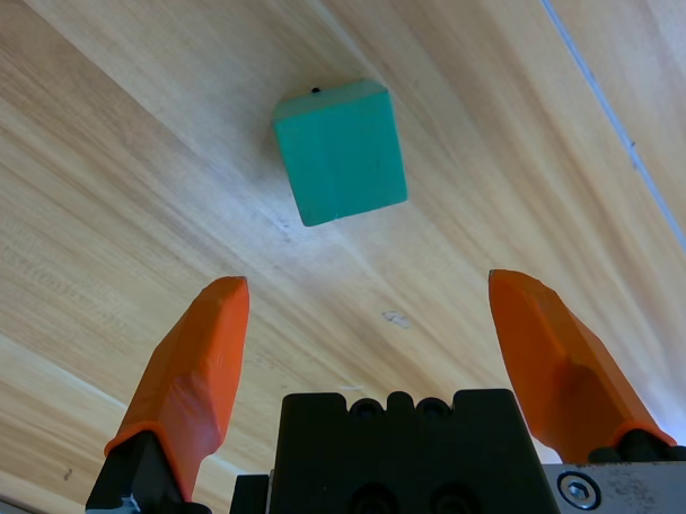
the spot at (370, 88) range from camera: 6.2 inches.
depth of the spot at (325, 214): 6.4 inches.
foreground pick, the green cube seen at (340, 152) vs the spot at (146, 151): The green cube seen at (340, 152).
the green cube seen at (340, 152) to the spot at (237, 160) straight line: 2.3 inches.
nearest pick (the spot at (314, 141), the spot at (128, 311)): The spot at (314, 141).
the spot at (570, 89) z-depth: 7.6 inches.
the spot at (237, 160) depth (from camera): 7.5 inches.
